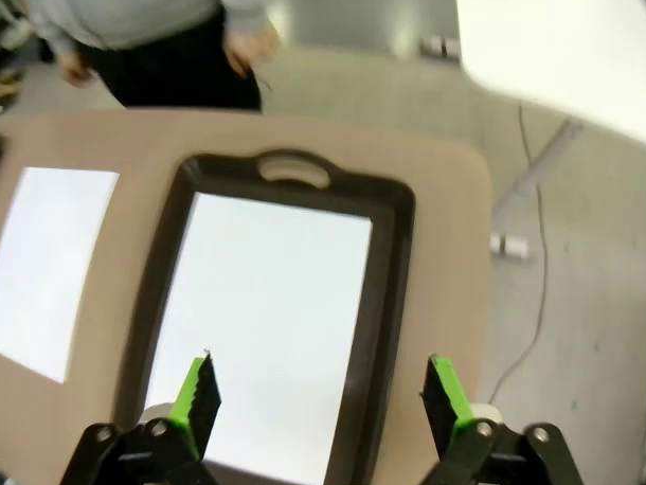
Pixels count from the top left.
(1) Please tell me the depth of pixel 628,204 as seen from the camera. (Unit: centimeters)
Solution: 117.8 centimeters.
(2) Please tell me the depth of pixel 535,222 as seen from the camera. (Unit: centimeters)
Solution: 123.2 centimeters.
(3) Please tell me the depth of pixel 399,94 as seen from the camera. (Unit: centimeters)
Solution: 146.7 centimeters.
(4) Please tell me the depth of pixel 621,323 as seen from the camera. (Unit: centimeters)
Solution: 107.0 centimeters.
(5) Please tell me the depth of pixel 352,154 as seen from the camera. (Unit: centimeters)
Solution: 42.2 centimeters.
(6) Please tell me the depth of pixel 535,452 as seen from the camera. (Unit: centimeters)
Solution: 7.9 centimeters.
